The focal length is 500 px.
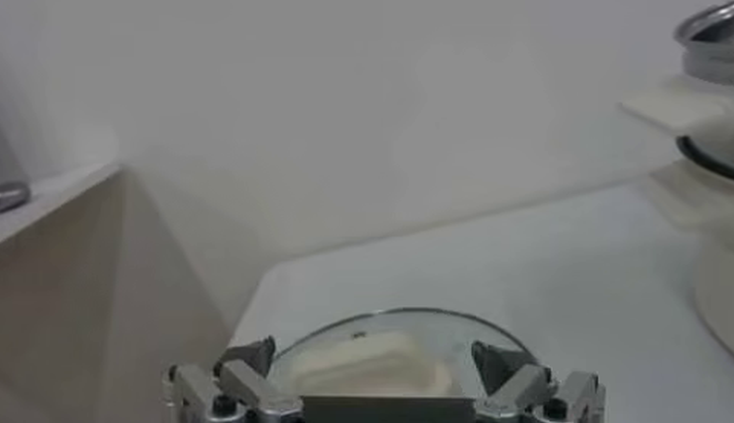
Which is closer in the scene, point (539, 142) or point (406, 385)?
point (406, 385)

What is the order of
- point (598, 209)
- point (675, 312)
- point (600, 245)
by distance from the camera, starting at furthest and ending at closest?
point (598, 209) → point (600, 245) → point (675, 312)

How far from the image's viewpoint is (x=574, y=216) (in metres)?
0.60

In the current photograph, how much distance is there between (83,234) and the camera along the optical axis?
30.29 inches

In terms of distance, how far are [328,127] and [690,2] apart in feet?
1.44

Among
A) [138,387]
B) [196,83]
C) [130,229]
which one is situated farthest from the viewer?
[138,387]

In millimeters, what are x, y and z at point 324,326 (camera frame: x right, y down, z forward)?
(-46, 122, 530)

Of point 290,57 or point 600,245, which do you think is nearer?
point 600,245

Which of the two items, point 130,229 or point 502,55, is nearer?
point 502,55

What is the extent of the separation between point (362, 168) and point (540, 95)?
0.24m

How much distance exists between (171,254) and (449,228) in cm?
42.4

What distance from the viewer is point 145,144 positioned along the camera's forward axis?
0.70 m

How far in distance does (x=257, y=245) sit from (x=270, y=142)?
0.521 ft

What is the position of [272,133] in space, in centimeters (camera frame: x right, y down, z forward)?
(-12.7, -10.4, 67.4)

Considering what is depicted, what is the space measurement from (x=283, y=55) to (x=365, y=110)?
0.407ft

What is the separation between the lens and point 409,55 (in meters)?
0.62

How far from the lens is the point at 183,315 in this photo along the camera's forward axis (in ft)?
2.65

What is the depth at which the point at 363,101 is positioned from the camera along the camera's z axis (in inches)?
25.41

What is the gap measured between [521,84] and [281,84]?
0.981 ft

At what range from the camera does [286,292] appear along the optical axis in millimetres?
622

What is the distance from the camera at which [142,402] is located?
0.89 metres

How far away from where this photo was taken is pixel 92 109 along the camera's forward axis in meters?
0.69

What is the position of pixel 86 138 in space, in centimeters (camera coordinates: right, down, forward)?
(-40.1, -10.4, 70.7)
